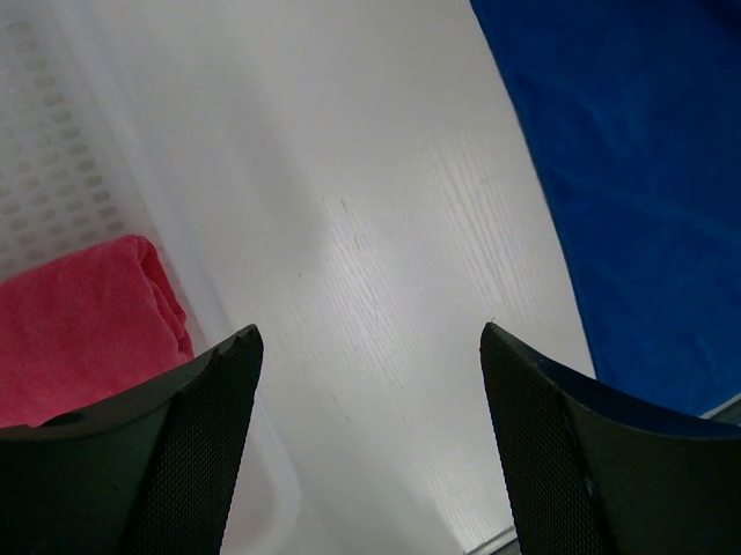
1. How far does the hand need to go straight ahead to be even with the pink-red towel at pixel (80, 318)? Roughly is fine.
around 5 cm
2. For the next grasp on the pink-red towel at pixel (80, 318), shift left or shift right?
left
